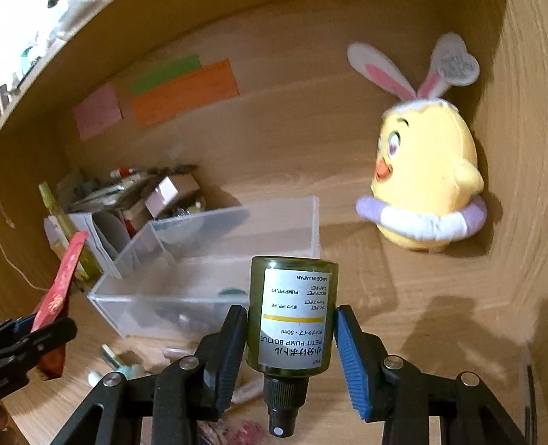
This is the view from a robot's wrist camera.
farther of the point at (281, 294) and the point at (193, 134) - the point at (193, 134)
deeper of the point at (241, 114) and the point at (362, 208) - the point at (241, 114)
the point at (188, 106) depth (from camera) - 0.395 m
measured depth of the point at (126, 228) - 0.412 m
